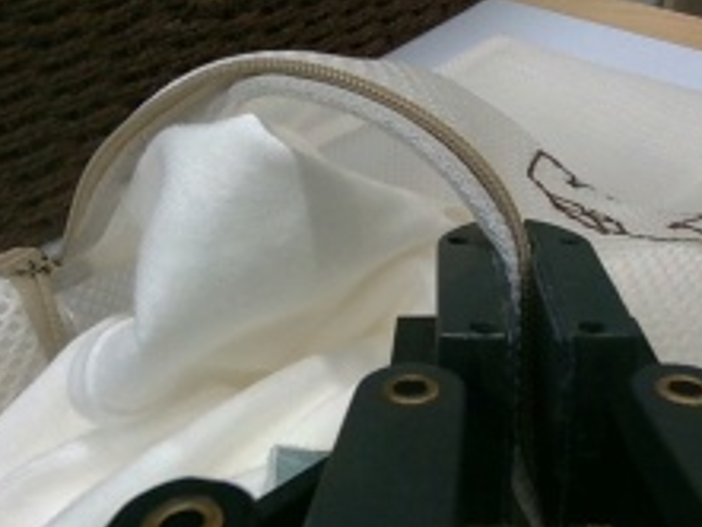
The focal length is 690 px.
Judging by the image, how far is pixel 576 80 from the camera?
34.4 cm

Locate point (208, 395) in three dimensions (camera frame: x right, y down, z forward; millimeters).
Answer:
(-30, 28, 156)

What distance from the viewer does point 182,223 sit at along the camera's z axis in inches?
5.54

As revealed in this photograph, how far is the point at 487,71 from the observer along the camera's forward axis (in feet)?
1.196

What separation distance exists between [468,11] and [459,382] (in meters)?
0.407

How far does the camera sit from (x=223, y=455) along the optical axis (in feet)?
0.393

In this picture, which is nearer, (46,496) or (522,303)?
(522,303)

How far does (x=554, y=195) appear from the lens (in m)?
0.266

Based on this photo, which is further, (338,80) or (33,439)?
(33,439)

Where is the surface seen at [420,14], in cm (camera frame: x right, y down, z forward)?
(4.2, -14.9, 40.3)

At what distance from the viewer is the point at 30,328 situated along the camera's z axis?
196 millimetres

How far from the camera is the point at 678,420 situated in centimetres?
6.4

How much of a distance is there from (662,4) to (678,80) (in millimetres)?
1158

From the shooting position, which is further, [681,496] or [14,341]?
[14,341]

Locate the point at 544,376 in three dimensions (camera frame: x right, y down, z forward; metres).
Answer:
(0.024, 0.014, 0.084)

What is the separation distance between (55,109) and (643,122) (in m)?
0.253

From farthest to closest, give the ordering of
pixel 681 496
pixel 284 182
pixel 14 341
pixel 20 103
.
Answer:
pixel 20 103
pixel 14 341
pixel 284 182
pixel 681 496

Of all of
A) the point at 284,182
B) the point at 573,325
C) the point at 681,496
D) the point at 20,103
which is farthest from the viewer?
the point at 20,103

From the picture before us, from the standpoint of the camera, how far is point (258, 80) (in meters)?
0.133

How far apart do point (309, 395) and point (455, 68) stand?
0.281 m

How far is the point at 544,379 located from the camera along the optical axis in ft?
0.276

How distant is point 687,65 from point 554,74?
0.078 meters

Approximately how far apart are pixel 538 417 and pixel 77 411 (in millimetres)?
110
